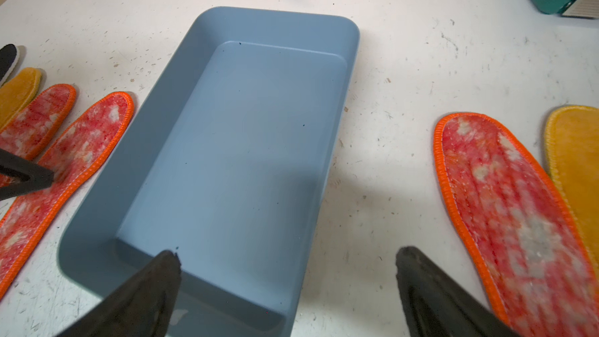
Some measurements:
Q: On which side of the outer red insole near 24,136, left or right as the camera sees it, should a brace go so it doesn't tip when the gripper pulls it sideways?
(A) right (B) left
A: (A)
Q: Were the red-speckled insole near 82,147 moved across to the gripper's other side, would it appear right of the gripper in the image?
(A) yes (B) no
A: (A)
